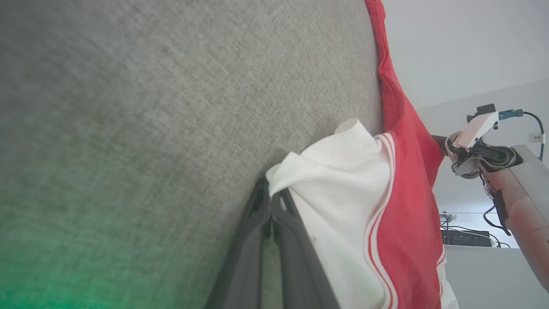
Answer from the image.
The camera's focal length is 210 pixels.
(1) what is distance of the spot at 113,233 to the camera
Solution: The camera is separated from the spot at 113,233 by 51 millimeters.
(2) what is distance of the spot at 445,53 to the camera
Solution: The camera is separated from the spot at 445,53 by 451 millimeters.
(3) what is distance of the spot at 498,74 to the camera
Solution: The camera is separated from the spot at 498,74 by 442 millimeters.
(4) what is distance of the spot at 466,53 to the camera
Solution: The camera is separated from the spot at 466,53 by 433 millimeters.
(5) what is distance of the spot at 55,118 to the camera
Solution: The camera is separated from the spot at 55,118 by 43 millimeters.
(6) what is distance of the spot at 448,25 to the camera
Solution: The camera is separated from the spot at 448,25 by 404 millimeters.
